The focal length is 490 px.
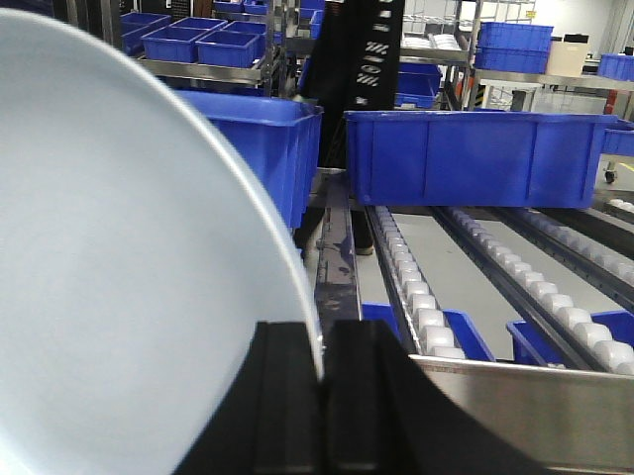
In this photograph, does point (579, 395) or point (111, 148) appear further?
point (579, 395)

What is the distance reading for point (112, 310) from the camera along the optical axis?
0.546 ft

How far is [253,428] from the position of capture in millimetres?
76

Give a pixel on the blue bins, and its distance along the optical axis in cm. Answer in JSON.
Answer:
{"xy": [475, 154], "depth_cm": 90.4}

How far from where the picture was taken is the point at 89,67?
0.136 metres

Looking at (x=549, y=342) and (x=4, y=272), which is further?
(x=549, y=342)

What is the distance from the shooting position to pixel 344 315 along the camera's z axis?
0.374m

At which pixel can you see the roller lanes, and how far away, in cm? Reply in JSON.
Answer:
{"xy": [426, 317], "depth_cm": 43.4}

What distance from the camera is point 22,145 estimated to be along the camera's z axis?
0.155 meters

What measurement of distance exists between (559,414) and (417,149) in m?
0.648

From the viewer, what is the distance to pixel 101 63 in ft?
0.435

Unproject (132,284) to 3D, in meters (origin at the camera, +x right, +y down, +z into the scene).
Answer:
(-0.061, 0.022, 0.162)

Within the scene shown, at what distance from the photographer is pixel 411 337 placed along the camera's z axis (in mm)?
420

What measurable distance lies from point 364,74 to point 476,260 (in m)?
0.900

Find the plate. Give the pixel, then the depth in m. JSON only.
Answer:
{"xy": [130, 277], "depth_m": 0.161}

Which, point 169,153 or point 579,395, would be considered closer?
point 169,153

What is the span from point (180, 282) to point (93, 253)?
34 millimetres

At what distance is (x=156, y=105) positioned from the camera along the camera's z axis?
134 millimetres

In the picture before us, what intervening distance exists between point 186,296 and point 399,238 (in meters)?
0.558

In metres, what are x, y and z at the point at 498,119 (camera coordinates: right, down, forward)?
(0.323, -0.176, 0.870)
